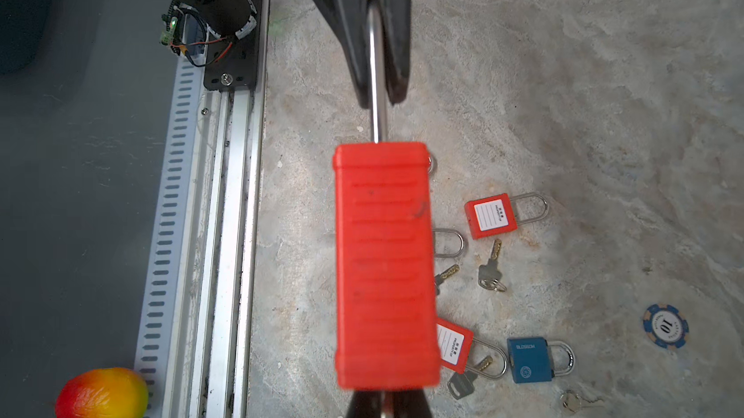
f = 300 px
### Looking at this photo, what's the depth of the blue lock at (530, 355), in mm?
297 mm from the camera.

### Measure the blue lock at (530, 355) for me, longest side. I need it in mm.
Somewhere around 65 mm.

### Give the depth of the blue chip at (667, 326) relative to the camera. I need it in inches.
11.9 in from the camera.

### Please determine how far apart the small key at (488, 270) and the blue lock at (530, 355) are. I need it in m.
~0.083 m

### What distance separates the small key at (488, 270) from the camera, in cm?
About 33.0 cm.

